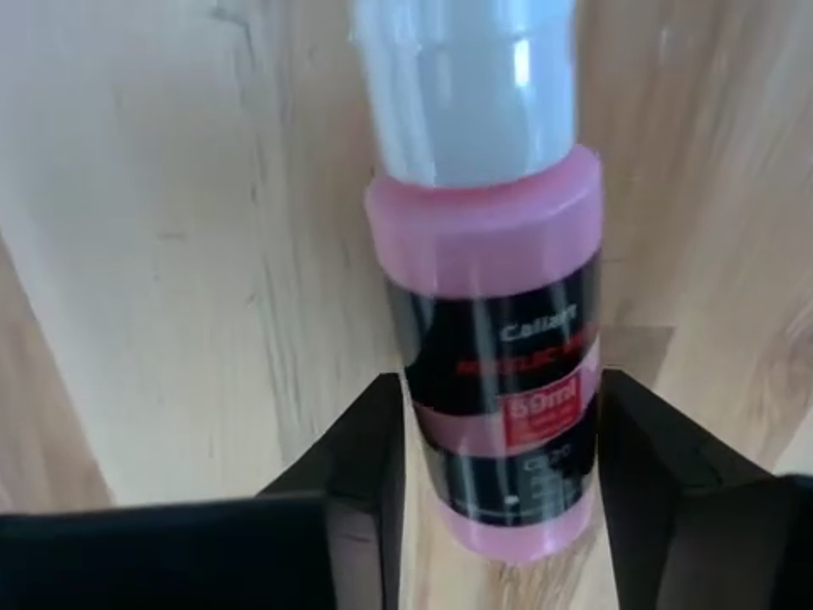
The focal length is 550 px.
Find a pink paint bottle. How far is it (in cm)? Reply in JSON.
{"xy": [485, 200], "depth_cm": 6.8}
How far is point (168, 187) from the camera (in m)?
0.095
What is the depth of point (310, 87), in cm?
8.7
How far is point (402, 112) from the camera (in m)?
0.067
